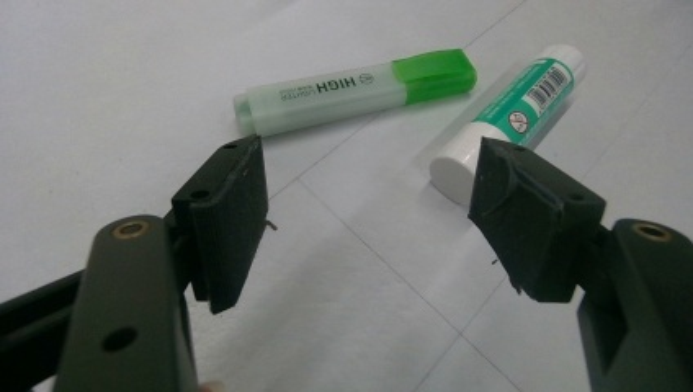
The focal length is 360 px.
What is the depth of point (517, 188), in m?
0.086
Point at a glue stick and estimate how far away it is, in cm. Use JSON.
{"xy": [512, 115], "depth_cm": 14.9}
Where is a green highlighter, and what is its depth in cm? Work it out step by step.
Pixel: (352, 90)
Edge pixels: (235, 116), (474, 69)
Span in the image = √((474 - 235)² + (116 - 69)²) = 244 px
Physical span ≈ 12.0 cm
Depth = focal length × physical span / span in the image = 360 × 12.0 / 244 = 17.7 cm
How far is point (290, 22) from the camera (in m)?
0.211
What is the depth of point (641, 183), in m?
0.164
